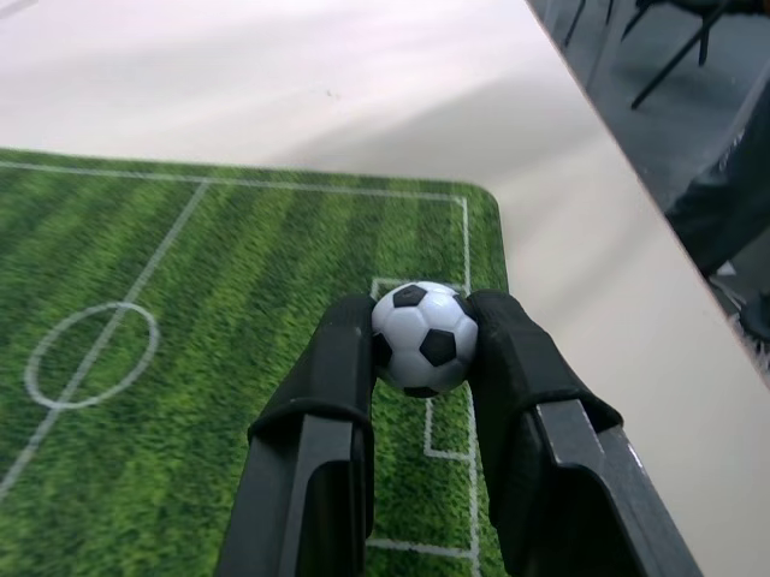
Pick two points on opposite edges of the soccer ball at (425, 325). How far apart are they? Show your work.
Actual size ≈ 2.2 cm
Opposite edges: (425, 281), (425, 397)
Apparent size = 397 - 281 = 116 px
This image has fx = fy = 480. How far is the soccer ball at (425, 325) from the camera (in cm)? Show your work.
Distance = focal length × actual size / apparent size = 480 × 2.2 / 116 = 9.1 cm
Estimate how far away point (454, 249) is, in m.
0.168
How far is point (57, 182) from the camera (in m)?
0.215
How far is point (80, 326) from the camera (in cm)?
14.9
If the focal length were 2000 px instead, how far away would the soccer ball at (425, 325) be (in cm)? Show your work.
Distance = focal length × actual size / apparent size = 2000 × 2.2 / 116 = 37.9 cm
